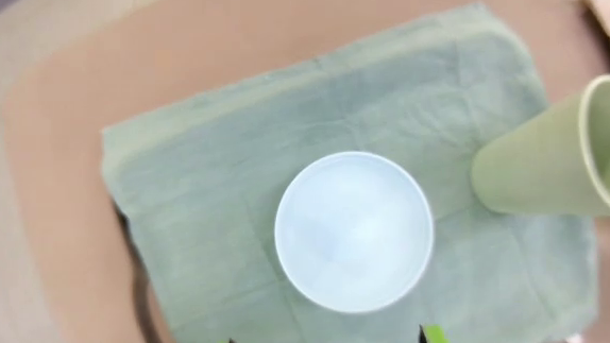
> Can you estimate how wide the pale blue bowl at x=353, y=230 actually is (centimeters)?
12.1 centimeters
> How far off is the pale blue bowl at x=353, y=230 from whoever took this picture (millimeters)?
Looks like 303 millimeters.
